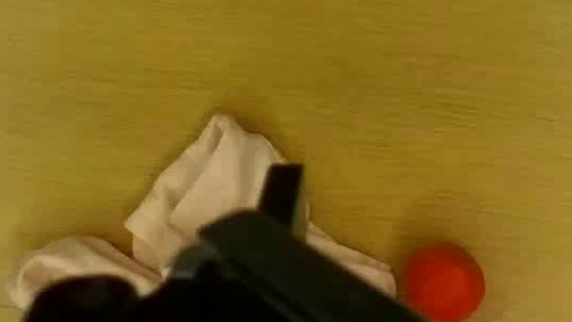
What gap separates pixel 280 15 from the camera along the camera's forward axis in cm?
45.2

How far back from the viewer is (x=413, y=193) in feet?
1.49

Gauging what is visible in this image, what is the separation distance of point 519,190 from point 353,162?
9.7 centimetres

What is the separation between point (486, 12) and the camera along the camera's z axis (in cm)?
42.8

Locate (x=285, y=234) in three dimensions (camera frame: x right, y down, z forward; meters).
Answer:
(0.000, 0.011, 0.119)

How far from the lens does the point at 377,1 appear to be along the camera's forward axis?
439 mm

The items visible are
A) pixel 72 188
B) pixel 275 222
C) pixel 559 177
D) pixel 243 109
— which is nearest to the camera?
pixel 275 222

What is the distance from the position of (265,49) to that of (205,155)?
7.0cm

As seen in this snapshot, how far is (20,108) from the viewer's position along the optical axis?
49.5 cm

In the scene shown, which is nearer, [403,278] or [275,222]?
[275,222]

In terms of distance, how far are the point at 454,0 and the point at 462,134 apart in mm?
77

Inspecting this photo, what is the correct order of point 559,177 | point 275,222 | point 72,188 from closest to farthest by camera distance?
point 275,222
point 559,177
point 72,188

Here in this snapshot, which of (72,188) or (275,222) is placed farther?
(72,188)

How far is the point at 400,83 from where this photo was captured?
445 millimetres

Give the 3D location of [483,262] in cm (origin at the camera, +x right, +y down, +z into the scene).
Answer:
(11.5, 5.9, 45.2)

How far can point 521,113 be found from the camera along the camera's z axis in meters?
0.43

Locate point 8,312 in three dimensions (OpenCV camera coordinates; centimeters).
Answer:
(-17.1, 9.3, 52.1)

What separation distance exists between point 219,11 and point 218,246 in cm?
35.8

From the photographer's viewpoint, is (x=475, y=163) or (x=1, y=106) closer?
(x=475, y=163)

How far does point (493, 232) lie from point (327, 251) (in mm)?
96

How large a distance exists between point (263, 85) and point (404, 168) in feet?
0.32

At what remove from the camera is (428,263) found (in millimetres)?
435

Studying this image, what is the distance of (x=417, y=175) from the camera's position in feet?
1.48
